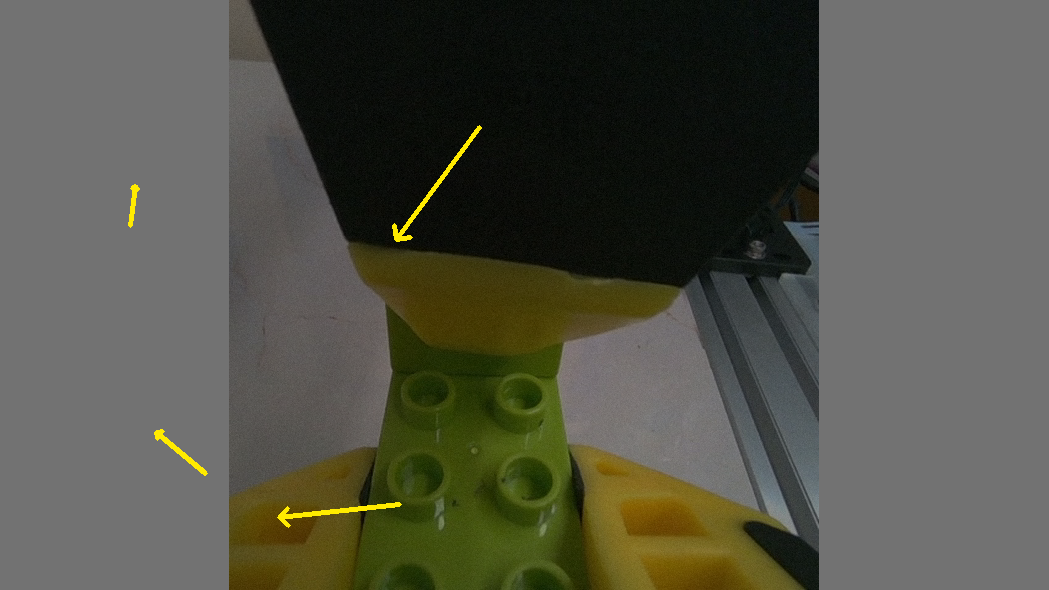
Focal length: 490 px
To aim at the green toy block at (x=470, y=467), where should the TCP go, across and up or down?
0.1 centimetres left, 1.4 centimetres up.
